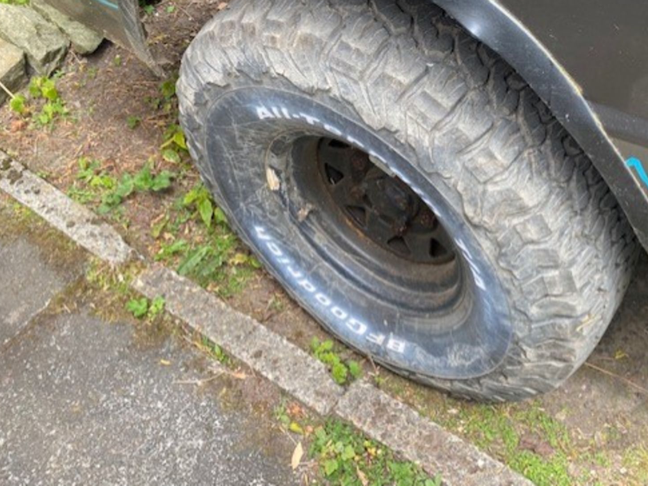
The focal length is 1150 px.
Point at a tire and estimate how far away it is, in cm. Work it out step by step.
Location: (417, 163)
Endpoints: (219, 13), (588, 354)
Apparent size = √((588 − 219)² + (354 − 13)²) = 502 px
Physical size ≈ 73.5 cm
Distance = focal length × physical size / apparent size = 1150 × 73.5 / 502 = 168.4 cm
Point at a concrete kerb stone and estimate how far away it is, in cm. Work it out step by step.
Location: (244, 339)
Endpoints: (144, 273), (336, 401)
Apparent size = √((336 − 144)² + (401 − 273)²) = 231 px
Physical size ≈ 41.0 cm
Distance = focal length × physical size / apparent size = 1150 × 41.0 / 231 = 204.1 cm
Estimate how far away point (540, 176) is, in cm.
158.1
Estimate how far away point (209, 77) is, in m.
1.76
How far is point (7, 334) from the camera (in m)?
2.06
